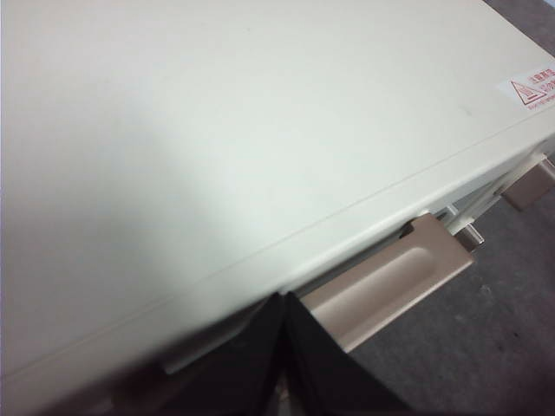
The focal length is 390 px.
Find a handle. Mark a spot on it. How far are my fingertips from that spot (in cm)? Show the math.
Where the fingertips would meet: pixel (287, 302), depth ≈ 12.3 cm
Handle: pixel (395, 281), depth ≈ 14.1 cm
Ahead = object depth - fingertip depth = 14.1 - 12.3 = 1.8 cm
Right of the fingertips ≈ 3.9 cm
Down from the fingertips ≈ -0.4 cm
Straight-line distance = √(ahead² + right² + down²) = √(1.8² + 3.9² + (-0.4)²) = 4.3 cm
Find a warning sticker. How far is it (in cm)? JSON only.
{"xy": [531, 87], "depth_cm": 19.9}
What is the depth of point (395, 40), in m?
0.199
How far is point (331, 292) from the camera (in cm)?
13.4
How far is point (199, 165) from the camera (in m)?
0.138
